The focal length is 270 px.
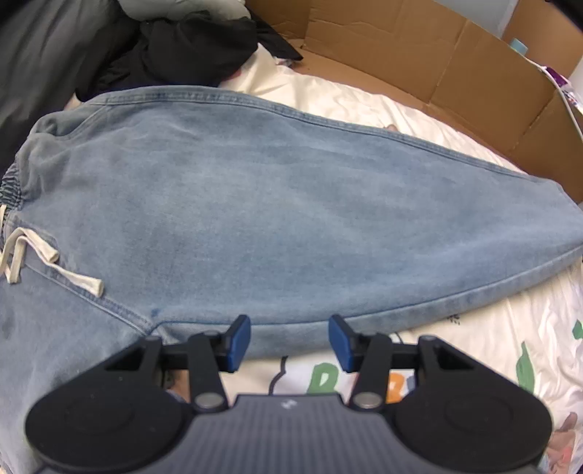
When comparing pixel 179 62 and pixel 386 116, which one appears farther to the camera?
pixel 386 116

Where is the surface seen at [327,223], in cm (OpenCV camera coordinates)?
(3.6, -3.3, 24.3)

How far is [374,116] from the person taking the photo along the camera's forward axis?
0.338 m

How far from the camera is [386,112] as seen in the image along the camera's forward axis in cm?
34.4

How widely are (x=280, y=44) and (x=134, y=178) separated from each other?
1.286 feet

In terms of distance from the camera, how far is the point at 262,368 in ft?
0.618

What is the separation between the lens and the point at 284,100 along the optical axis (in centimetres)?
31.6

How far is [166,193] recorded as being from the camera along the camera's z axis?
21.9 cm

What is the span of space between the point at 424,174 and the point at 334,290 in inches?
8.13

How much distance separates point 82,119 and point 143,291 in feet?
0.837

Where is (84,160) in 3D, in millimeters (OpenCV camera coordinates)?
(-214, -104, 209)

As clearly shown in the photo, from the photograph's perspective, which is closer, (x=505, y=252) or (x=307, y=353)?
(x=307, y=353)

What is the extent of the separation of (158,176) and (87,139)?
14.7 cm

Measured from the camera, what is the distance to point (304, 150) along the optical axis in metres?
0.267

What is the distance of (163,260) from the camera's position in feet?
0.649

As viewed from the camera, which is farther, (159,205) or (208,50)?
(208,50)

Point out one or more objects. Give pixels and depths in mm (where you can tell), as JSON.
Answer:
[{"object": "flattened cardboard box", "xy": [456, 73], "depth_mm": 342}, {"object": "white sheet", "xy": [485, 343], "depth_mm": 227}, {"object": "cream drawstring", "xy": [45, 248]}]

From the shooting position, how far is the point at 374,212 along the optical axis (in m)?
0.263
